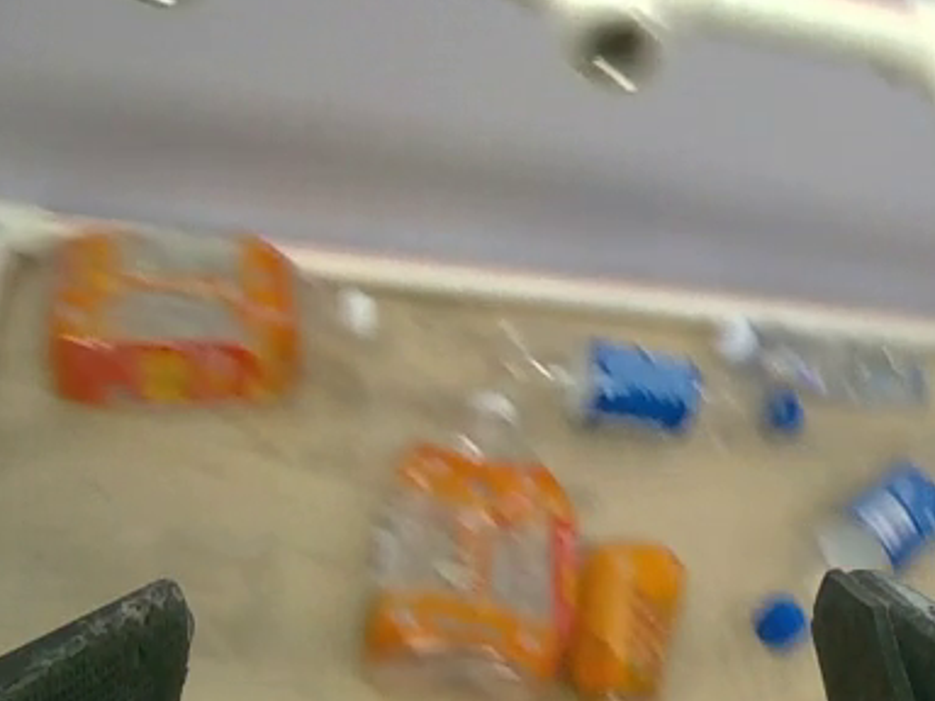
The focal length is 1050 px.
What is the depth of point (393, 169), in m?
0.702
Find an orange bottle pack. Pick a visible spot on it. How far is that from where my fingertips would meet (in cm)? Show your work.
Where the fingertips would meet: at (521, 587), depth ≈ 14.8 cm
Orange bottle pack: at (174, 312), depth ≈ 61.9 cm
Forward = object depth − fingertip depth = 61.9 − 14.8 = 47.1 cm
Right of the fingertips ≈ -22.9 cm
Down from the fingertips ≈ -8.4 cm
Straight-line distance = √(forward² + right² + down²) = √(47.1² + (-22.9)² + (-8.4)²) = 53.0 cm
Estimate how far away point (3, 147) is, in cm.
64.8
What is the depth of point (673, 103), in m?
0.684
